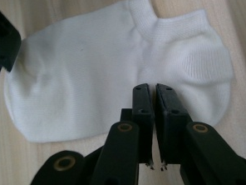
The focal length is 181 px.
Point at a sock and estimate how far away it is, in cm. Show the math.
Pixel: (95, 68)
Endpoints: (4, 78), (229, 54)
Apparent span = √((229 - 4)² + (78 - 54)²) = 226 px
Physical span ≈ 15.9 cm
Depth = focal length · physical span / apparent span = 181 · 15.9 / 226 = 12.7 cm
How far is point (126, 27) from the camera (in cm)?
12.6
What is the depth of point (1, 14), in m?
0.102
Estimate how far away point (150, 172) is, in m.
0.113
